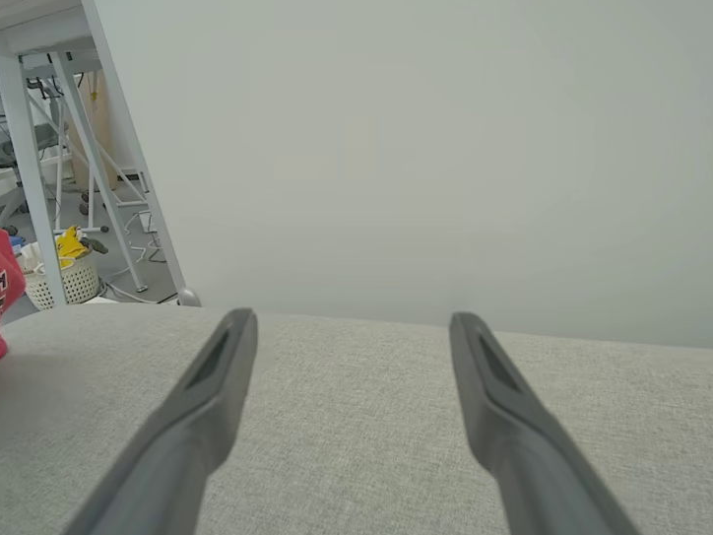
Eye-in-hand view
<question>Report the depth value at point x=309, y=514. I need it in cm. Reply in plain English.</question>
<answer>Point x=309, y=514 sits 23.9 cm from the camera.</answer>
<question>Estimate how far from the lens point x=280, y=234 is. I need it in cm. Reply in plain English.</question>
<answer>Point x=280, y=234 appears at a camera distance of 71.0 cm.</answer>
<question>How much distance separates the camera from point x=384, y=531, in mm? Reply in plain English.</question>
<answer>Measured from the camera, point x=384, y=531 is 226 mm away.</answer>
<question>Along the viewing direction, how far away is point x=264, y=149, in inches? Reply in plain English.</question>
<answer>Point x=264, y=149 is at a depth of 25.8 in.</answer>
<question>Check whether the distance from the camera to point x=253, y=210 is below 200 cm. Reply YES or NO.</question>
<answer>YES</answer>
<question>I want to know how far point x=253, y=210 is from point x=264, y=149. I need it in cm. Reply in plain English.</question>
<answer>The estimated distance from point x=264, y=149 to point x=253, y=210 is 9.9 cm.</answer>
